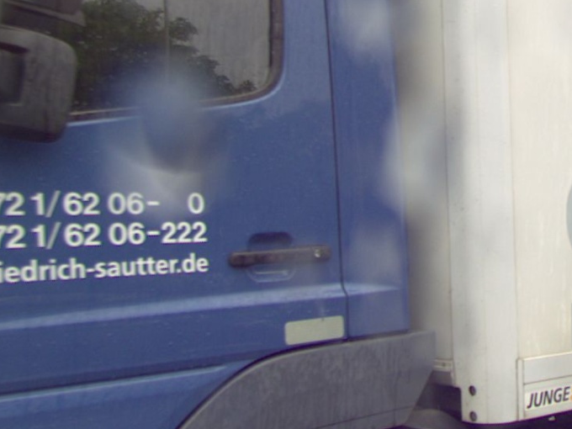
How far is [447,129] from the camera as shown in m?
2.26

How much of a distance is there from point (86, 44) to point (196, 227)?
0.45 m

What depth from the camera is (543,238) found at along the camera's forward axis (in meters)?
2.11

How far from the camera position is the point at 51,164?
1.71 m

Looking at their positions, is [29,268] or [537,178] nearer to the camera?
[29,268]

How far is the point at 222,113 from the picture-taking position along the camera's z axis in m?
1.82

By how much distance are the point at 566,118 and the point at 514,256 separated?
1.47 feet

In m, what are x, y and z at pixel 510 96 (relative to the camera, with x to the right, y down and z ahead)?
(0.57, -0.29, 2.06)

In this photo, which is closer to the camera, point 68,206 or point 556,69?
point 68,206

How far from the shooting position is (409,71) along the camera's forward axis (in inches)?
95.0

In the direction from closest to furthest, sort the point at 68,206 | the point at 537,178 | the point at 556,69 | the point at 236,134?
1. the point at 68,206
2. the point at 236,134
3. the point at 537,178
4. the point at 556,69

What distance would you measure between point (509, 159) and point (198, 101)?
2.75ft

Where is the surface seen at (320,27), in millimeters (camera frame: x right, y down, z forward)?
(90, -442, 2062)

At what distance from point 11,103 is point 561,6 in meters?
1.47

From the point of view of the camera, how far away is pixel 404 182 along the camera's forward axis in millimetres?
2442

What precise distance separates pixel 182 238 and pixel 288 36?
1.76 ft

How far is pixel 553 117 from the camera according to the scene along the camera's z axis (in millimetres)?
2273

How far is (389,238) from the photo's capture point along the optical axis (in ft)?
6.94

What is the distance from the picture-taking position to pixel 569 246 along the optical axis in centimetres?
229

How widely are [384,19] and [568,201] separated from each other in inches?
28.5

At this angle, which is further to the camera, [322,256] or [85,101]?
[322,256]

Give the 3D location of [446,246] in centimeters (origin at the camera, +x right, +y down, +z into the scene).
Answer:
(44, 8, 226)

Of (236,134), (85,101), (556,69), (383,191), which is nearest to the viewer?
(85,101)
